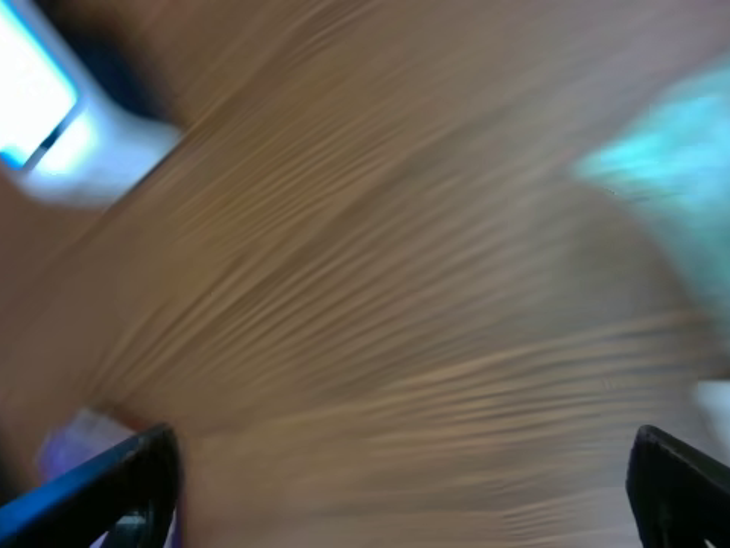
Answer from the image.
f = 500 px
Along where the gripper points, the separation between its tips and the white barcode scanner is 0.267 m.
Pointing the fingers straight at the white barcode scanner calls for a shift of 0.240 m left and 0.046 m up.
